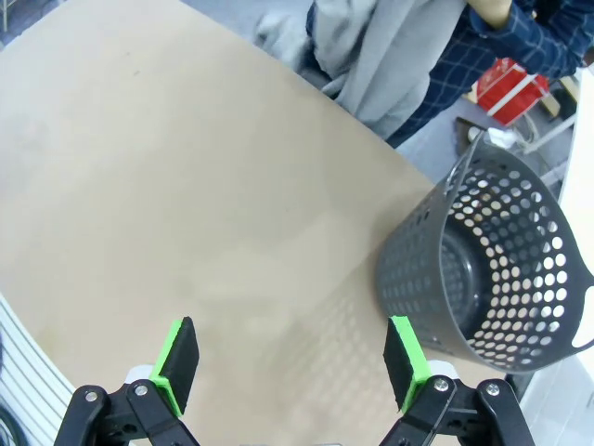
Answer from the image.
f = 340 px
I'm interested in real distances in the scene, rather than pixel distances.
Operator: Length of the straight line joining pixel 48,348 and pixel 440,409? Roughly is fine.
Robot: Best guess: 48 cm.
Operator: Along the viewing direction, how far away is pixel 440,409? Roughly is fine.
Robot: Approximately 8 cm.
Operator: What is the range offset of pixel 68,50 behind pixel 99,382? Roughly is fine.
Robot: 11 cm farther.
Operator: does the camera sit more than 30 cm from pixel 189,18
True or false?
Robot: true
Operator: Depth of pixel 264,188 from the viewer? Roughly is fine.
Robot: Its depth is about 48 cm.
